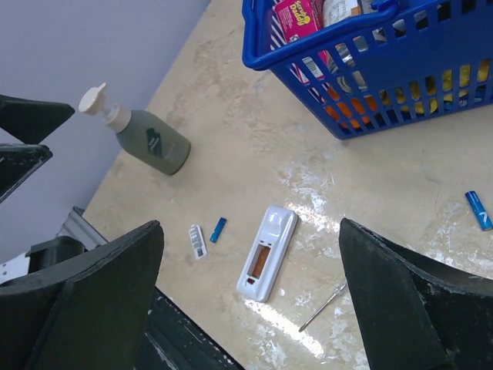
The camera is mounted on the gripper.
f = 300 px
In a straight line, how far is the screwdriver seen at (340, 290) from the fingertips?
approx 10.2 inches
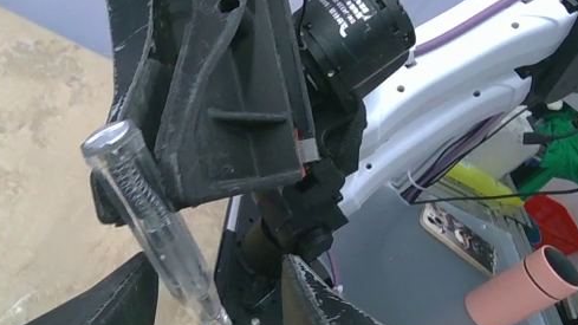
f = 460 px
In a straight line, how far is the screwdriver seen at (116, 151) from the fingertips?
approx 2.5 inches
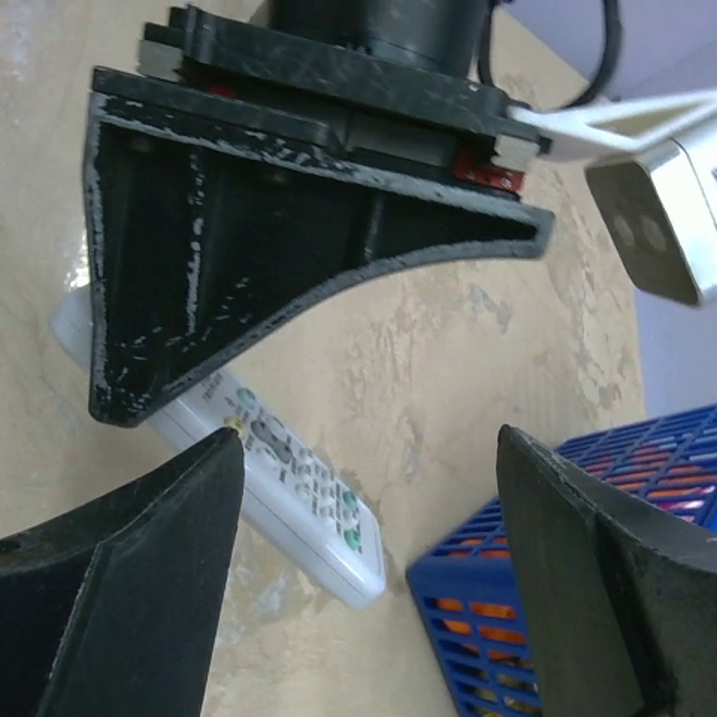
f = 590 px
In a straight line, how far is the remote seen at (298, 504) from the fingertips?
approx 1.6 inches
